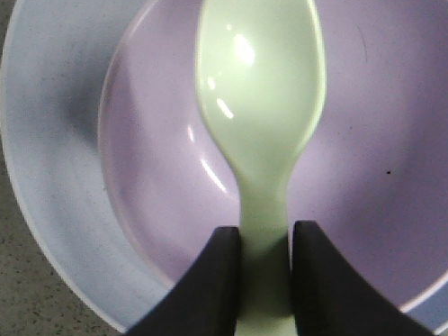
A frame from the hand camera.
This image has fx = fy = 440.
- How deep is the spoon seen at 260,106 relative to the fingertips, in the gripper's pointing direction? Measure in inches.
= 0.9
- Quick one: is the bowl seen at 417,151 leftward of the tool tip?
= No.
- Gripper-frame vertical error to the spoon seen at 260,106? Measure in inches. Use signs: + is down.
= -1.4
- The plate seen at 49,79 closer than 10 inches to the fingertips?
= Yes.
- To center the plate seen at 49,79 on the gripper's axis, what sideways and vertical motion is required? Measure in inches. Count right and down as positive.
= -3.5, -1.0
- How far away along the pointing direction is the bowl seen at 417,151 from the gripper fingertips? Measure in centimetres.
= 5.6
